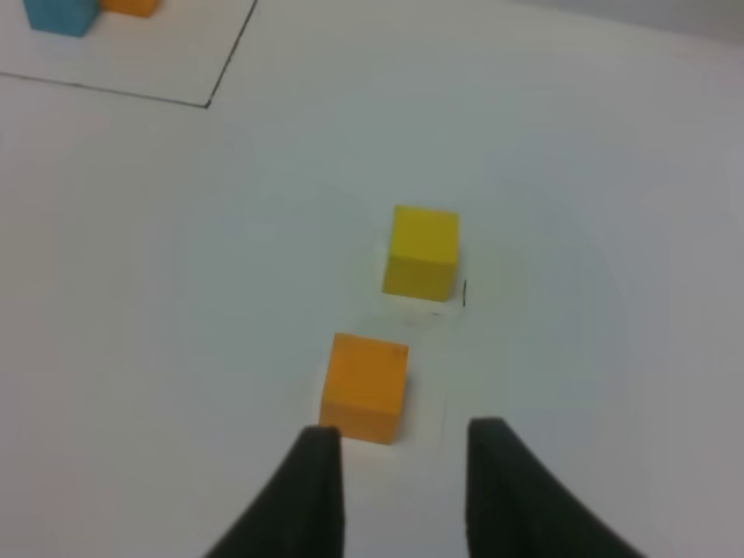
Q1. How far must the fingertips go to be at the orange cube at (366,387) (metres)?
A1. Around 0.235 metres to the orange cube at (366,387).

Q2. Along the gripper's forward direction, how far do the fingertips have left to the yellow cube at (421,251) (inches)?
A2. Approximately 11.2 inches.

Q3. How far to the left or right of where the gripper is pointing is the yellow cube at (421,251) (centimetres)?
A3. Probably 3.3 centimetres to the right.

